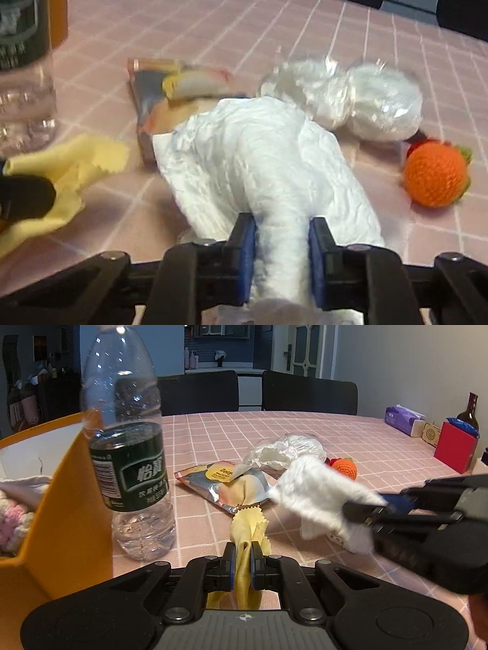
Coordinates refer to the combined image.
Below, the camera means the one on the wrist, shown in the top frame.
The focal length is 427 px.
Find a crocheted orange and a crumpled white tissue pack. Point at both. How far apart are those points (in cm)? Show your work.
Crocheted orange: at (436, 174), depth ~ 25.1 cm
Crumpled white tissue pack: at (268, 163), depth ~ 14.1 cm
Offset in the image plane ~ 10.0 cm
Depth offset = 25.1 - 14.1 = 11.0 cm
Distance = sqrt(offset in the image plane**2 + depth offset**2) = sqrt(10.0**2 + 11.0**2) = 14.9 cm
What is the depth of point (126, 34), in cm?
42.0
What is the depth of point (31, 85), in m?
0.22
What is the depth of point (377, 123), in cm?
29.0
